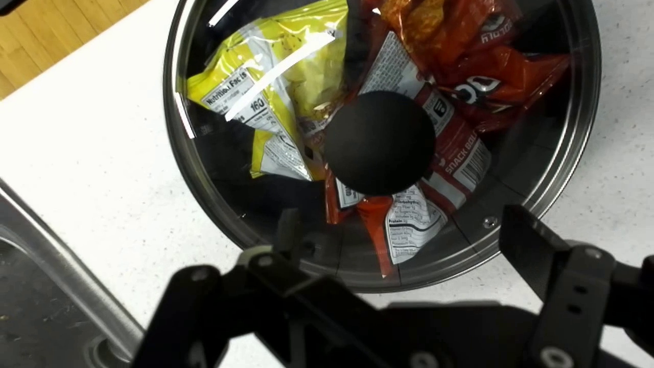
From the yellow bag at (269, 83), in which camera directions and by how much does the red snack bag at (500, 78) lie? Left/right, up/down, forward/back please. Right: 14.5 cm, up: 0.7 cm, forward: 1.3 cm
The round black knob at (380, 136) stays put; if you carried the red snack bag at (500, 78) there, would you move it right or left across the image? Left
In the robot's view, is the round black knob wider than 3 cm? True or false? True
